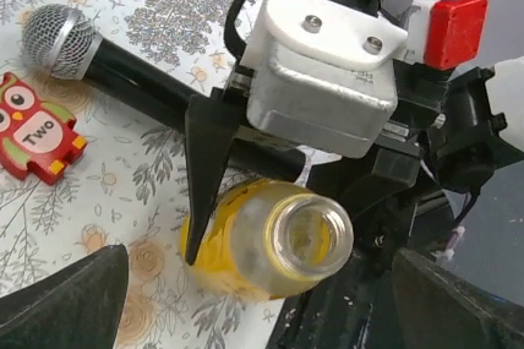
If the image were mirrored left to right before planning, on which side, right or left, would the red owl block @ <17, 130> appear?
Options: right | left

right

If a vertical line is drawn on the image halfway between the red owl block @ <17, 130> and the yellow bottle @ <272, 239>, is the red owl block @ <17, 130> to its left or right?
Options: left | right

left

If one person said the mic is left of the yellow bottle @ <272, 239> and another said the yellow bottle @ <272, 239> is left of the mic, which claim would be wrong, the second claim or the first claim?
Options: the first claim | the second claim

the second claim

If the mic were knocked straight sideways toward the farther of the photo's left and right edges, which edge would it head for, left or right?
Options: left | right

right

